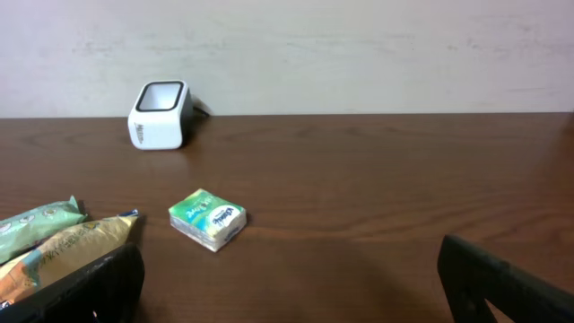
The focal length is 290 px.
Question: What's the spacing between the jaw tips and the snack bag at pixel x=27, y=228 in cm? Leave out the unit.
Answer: 33.2

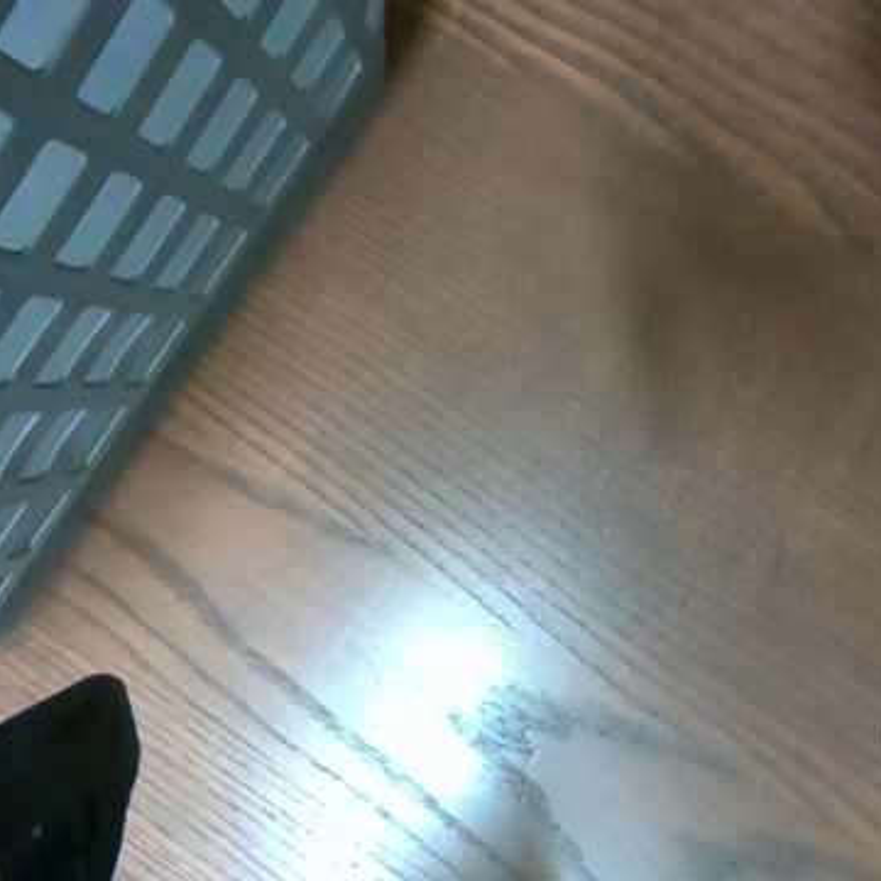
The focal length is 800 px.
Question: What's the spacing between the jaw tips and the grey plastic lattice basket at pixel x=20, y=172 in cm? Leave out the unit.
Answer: 14.8

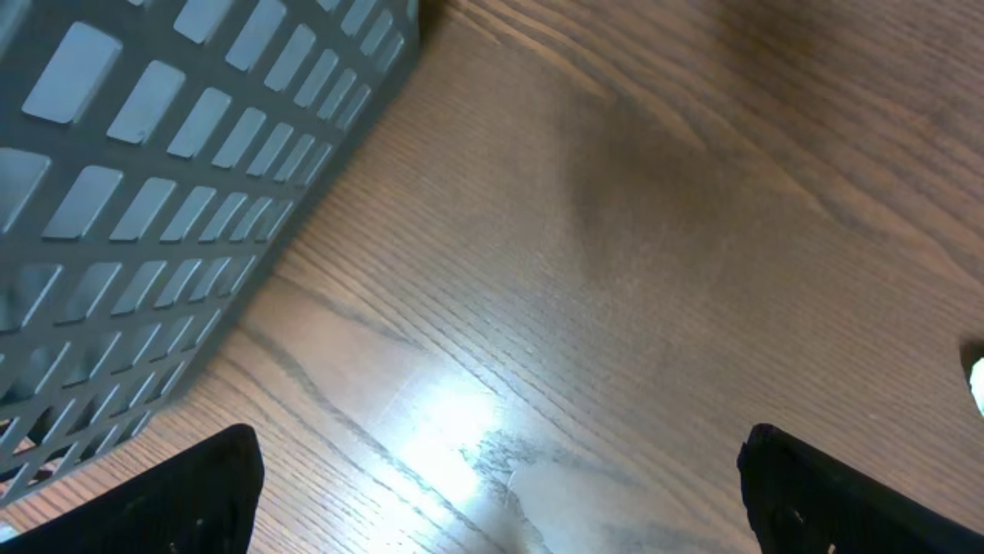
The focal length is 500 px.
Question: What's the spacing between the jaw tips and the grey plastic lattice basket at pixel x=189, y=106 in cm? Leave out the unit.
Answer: 14.9

